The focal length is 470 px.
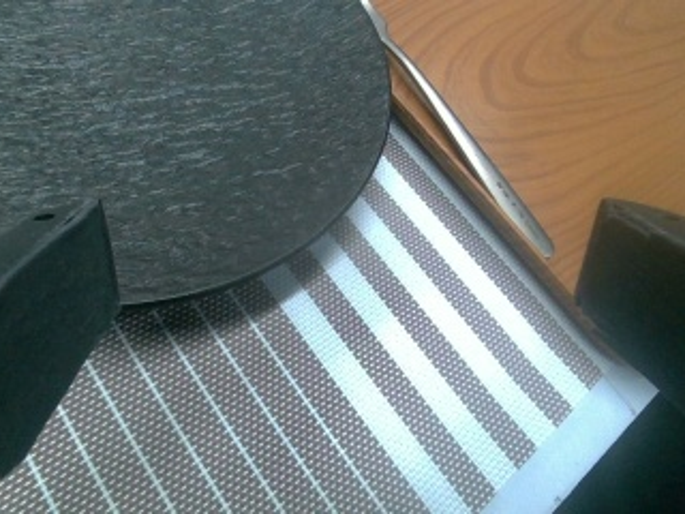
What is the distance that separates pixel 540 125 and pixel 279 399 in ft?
0.601

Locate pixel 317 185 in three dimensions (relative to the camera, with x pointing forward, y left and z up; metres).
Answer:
(0.169, 0.009, 0.026)

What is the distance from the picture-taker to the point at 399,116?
21.5cm

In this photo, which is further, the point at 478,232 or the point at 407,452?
the point at 478,232

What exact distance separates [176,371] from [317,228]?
6.6 cm

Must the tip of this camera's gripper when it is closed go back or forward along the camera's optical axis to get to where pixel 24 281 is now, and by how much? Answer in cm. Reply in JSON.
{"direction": "back", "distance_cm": 4.8}

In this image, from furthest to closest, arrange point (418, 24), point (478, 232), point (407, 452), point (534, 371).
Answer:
point (418, 24), point (478, 232), point (534, 371), point (407, 452)

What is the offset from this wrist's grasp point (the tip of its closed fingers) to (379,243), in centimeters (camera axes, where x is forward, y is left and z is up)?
(8.1, -1.6, 0.1)

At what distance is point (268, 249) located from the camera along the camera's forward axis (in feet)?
0.497

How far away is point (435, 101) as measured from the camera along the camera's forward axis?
0.707ft

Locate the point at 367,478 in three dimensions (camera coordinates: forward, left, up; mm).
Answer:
(150, -8, -71)

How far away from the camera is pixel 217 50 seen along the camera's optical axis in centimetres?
19.7

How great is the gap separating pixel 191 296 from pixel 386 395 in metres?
0.075

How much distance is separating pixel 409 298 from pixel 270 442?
0.074 meters

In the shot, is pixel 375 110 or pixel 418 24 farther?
pixel 418 24

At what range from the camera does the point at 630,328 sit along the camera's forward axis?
83mm

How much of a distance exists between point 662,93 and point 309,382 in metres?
0.258

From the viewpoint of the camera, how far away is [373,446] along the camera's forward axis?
0.154 meters

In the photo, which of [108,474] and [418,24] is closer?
[108,474]

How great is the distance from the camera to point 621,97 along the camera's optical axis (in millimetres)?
259

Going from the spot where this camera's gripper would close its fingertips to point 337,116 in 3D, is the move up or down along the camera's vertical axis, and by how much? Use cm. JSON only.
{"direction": "up", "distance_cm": 5.2}

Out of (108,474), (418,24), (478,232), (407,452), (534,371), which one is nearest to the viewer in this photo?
(108,474)

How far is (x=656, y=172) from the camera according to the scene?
0.791 feet

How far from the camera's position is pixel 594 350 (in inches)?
7.57

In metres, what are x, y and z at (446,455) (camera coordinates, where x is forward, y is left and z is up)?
(0.159, -0.035, -0.067)

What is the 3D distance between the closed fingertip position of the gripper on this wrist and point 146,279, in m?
0.067
